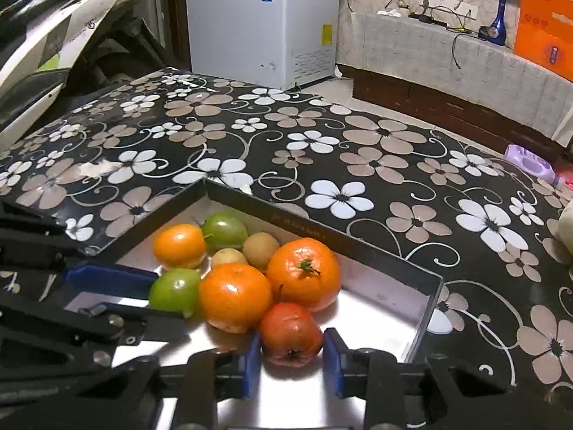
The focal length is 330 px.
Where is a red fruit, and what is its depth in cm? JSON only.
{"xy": [292, 336], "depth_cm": 14.9}
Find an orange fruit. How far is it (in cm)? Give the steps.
Position in the image: (235, 294)
Endpoints: (212, 325), (254, 268)
Span in pixels = sqrt((254 - 212)**2 + (325 - 268)**2) = 71 px
Physical span ~ 3.7 cm
Distance from the camera = focal length * physical span / span in pixels = 330 * 3.7 / 71 = 17.2 cm
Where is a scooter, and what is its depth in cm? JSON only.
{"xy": [72, 38], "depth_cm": 70.8}
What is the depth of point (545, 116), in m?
1.06
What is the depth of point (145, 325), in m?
0.14
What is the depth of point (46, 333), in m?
0.10
